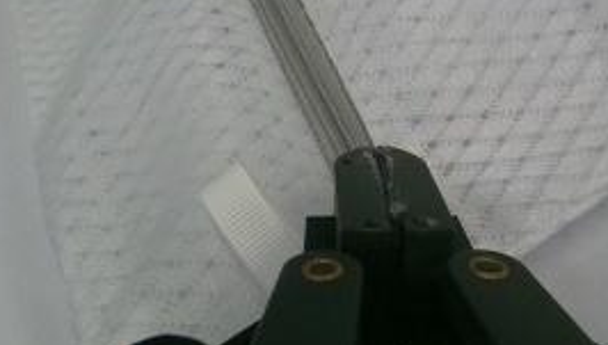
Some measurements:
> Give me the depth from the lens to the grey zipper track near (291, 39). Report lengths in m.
roughly 0.137 m
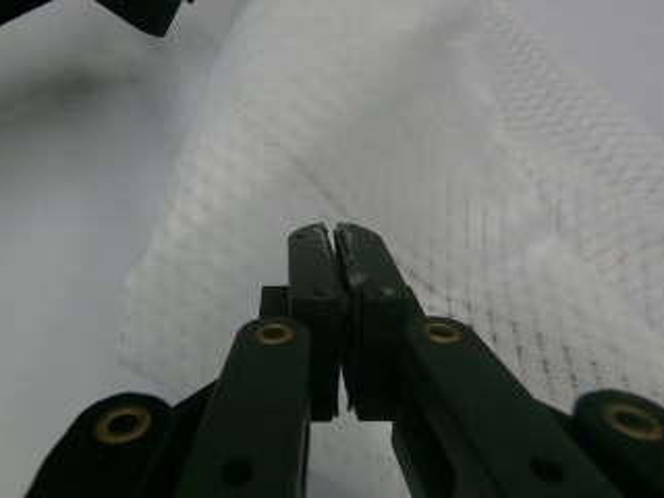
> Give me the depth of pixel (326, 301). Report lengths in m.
roughly 0.078 m
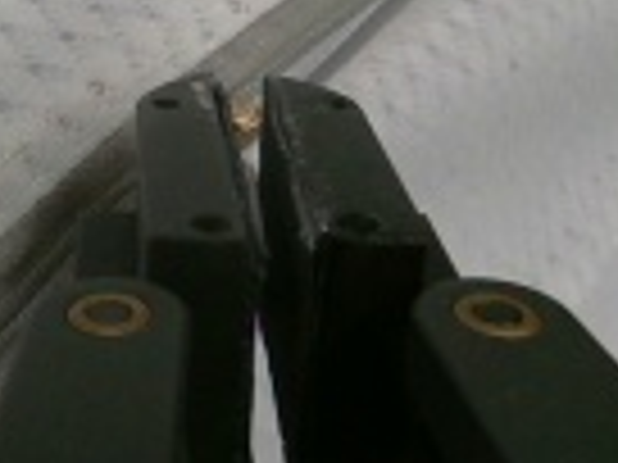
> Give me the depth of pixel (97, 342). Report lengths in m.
roughly 0.068 m
